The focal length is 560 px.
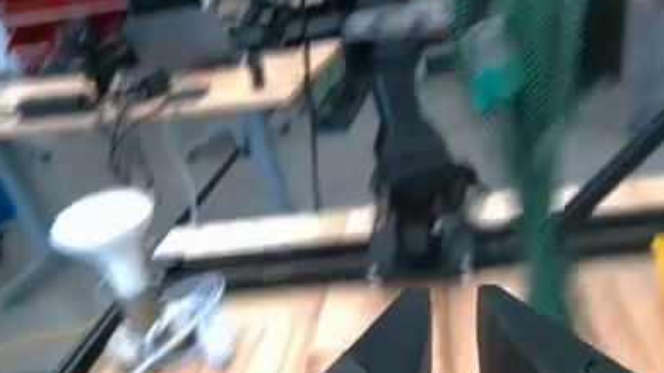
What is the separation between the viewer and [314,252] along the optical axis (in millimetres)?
716

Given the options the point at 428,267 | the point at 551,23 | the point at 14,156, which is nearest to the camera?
the point at 551,23

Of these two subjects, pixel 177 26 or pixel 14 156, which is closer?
pixel 177 26

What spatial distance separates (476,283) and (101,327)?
1.419 ft

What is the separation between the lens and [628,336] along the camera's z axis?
18.94 inches

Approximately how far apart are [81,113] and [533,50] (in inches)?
81.22

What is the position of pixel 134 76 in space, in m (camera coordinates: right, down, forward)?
(-0.683, -0.384, 2.074)

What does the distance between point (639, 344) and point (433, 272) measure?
0.23 metres

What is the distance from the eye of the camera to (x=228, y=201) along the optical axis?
2836 mm

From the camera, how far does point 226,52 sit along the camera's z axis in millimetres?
2258

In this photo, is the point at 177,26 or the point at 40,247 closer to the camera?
the point at 177,26

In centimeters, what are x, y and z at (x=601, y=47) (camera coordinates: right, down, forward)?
(11.1, -5.7, 21.8)

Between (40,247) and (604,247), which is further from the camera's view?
(40,247)

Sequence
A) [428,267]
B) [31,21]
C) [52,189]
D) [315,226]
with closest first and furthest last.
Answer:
[428,267]
[315,226]
[52,189]
[31,21]

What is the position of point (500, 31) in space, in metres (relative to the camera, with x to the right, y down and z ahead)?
(0.059, -0.054, 0.191)

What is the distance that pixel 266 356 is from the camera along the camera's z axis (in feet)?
1.90

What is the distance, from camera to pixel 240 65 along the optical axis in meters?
2.22

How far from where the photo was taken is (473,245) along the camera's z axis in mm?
637

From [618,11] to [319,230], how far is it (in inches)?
23.60

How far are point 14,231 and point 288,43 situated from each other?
1.94 m

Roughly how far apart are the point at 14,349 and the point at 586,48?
2494 millimetres

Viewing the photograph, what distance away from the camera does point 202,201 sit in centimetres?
289.5

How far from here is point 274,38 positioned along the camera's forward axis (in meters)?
2.35
